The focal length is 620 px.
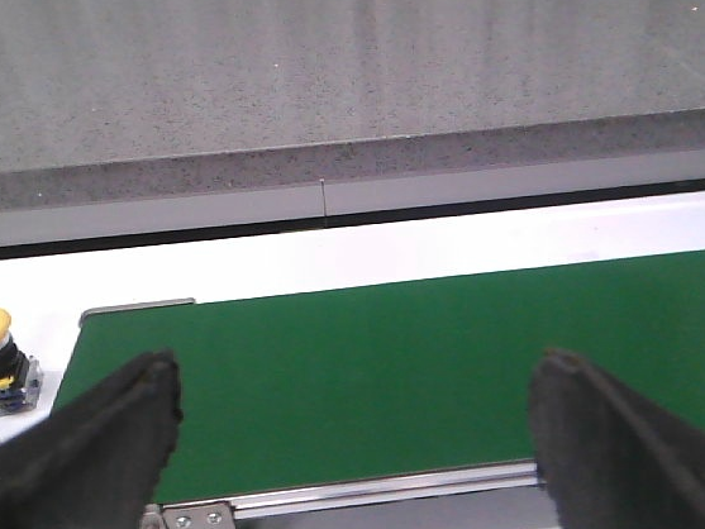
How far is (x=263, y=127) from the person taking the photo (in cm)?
57.4

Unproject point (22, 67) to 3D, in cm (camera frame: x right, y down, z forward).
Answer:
(-38.3, -22.8, 72.2)

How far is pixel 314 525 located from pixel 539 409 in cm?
30.1

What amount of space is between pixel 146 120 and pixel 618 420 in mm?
583

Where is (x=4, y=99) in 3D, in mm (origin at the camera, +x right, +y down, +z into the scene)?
(-365, -173, 654)

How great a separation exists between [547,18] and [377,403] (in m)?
0.593

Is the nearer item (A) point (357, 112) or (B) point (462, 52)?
(A) point (357, 112)

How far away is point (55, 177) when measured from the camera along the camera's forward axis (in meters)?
0.545

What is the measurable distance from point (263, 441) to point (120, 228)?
1.096 ft

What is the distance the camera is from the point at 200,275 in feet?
1.843

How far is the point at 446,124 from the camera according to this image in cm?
55.8

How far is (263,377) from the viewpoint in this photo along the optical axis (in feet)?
1.244

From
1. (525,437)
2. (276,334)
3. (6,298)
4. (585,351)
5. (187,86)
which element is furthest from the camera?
(187,86)

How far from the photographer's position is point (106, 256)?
0.592 metres

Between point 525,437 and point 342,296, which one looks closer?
point 525,437

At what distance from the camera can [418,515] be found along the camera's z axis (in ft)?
1.237

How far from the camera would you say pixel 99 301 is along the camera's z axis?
1.779 feet

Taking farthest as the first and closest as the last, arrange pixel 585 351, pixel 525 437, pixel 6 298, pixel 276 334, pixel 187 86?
pixel 187 86
pixel 6 298
pixel 276 334
pixel 585 351
pixel 525 437

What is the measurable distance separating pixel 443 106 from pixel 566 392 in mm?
516

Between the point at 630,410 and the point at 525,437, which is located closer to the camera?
the point at 630,410

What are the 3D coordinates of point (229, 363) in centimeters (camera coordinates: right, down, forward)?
(-7.7, 6.2, 39.0)

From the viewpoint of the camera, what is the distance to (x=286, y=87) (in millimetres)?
641

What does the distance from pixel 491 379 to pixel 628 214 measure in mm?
314
